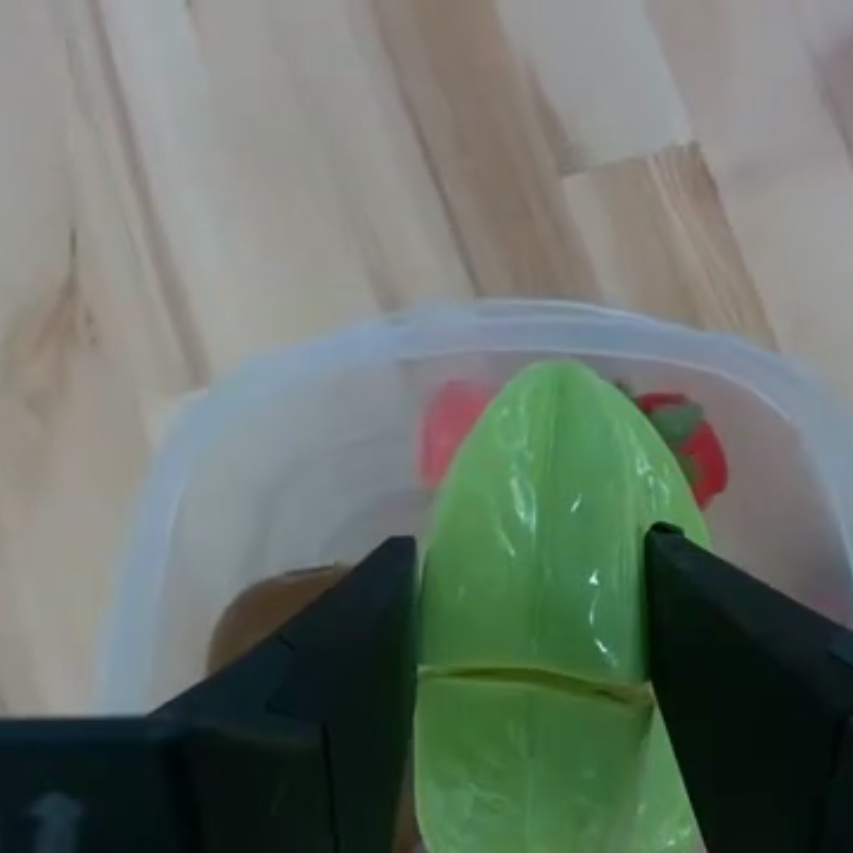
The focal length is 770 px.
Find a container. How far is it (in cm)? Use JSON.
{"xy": [283, 486], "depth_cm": 20.4}
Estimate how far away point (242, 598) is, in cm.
16.5
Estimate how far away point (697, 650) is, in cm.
8.3
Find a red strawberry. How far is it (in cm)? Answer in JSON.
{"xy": [676, 415], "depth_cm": 17.6}
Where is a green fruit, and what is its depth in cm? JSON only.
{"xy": [546, 757], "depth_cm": 9.6}
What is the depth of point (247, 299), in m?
0.213
